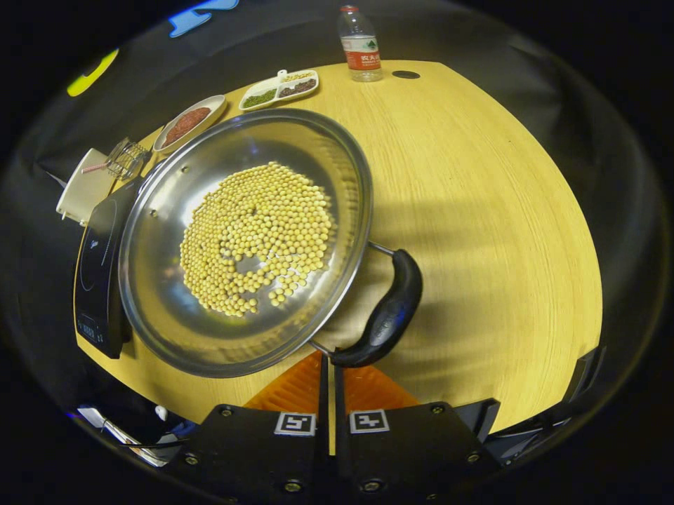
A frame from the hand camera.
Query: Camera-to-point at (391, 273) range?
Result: 184 millimetres
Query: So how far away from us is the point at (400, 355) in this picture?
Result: 162 millimetres
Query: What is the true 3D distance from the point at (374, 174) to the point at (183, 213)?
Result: 235 millimetres
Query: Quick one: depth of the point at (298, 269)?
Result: 188 millimetres
